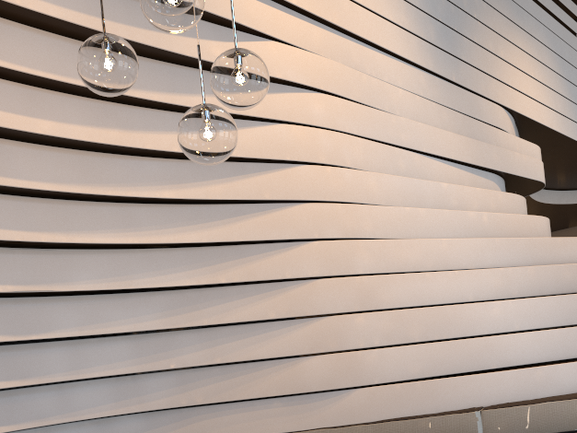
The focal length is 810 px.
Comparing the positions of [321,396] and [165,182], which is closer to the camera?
[165,182]

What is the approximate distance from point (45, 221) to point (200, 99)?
0.84 metres

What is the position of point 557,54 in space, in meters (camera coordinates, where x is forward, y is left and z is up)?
(7.31, -2.36, 1.41)

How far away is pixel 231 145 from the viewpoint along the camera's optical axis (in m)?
2.31

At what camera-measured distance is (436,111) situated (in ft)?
16.7

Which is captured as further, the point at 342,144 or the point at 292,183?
the point at 342,144

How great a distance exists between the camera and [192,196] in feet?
11.7

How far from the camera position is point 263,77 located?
2342 mm

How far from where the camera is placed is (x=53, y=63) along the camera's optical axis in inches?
120

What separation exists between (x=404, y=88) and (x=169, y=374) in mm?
2188

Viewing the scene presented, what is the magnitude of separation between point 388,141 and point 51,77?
2006mm

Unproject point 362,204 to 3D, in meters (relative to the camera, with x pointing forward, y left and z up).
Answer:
(4.08, -0.37, 0.05)

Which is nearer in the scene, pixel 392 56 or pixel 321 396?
pixel 321 396

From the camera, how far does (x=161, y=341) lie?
3.65 m

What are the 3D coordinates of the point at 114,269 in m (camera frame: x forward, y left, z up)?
(3.44, 0.73, -0.22)

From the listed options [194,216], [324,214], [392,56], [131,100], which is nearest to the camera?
[131,100]

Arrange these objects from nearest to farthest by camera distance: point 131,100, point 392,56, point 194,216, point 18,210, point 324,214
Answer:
1. point 18,210
2. point 131,100
3. point 194,216
4. point 324,214
5. point 392,56

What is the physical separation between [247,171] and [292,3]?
2.73ft

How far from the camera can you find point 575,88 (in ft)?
25.1

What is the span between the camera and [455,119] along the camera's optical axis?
5297mm

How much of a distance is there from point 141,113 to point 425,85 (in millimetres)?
2200

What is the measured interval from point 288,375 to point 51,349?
1072 millimetres

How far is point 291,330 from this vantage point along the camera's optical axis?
3787 mm
